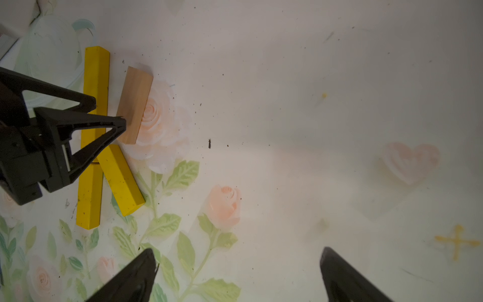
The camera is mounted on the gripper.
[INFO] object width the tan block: 3.7 centimeters
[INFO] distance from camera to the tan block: 22.8 centimeters
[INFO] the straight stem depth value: 24.8 centimeters
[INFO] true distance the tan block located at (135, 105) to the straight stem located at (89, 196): 14.4 centimeters
